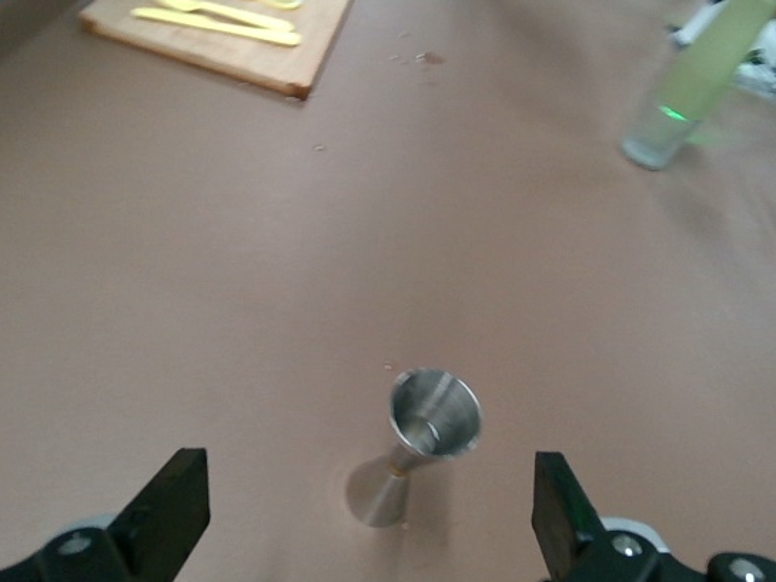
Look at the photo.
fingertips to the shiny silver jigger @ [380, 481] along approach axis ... 183 millimeters
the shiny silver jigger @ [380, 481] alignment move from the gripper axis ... left: 8 millimeters / down: 103 millimeters
